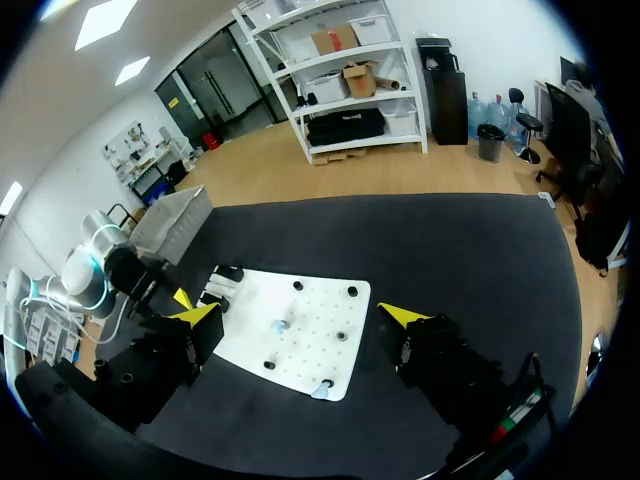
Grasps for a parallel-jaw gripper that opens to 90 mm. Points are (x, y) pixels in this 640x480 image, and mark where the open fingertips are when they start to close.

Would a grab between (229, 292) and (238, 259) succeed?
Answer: Yes

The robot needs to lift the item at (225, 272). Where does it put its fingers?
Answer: [[225, 285], [232, 265]]

